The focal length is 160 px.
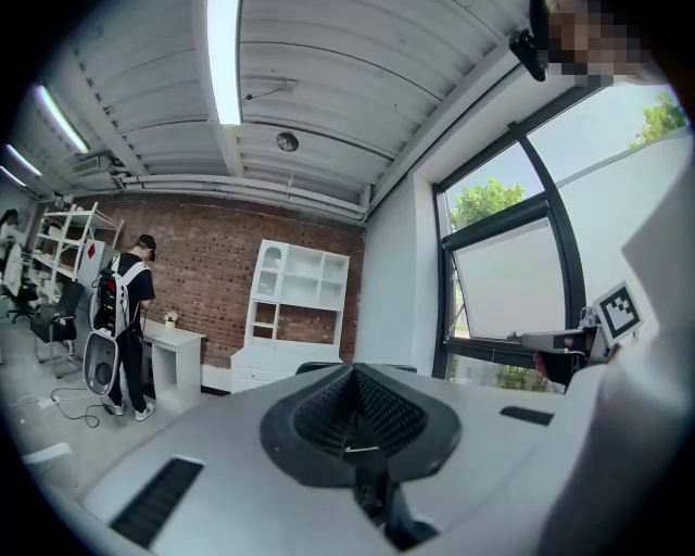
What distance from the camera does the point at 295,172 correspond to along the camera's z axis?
1.82 m

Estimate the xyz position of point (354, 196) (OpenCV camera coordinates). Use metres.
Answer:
(0.071, -1.182, 2.201)

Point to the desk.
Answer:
(174, 339)

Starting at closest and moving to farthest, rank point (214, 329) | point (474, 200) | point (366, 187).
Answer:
point (474, 200), point (214, 329), point (366, 187)

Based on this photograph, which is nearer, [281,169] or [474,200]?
[474,200]

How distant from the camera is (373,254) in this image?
2.02 meters

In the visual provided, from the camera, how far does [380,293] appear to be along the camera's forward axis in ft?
5.49

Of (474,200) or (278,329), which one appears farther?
(278,329)

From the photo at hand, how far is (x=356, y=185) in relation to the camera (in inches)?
78.78

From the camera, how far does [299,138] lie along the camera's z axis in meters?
1.35

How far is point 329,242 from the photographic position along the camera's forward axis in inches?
85.66

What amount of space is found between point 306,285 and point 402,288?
109.9 cm

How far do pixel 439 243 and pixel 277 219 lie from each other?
6.309ft

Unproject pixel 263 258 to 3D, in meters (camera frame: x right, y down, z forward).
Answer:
(-0.901, -0.201, 1.588)

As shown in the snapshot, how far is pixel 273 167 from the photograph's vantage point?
1743mm

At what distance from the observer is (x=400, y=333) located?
4.092ft

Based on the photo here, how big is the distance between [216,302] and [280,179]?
5.770ft

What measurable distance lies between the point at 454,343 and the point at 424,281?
0.51 meters
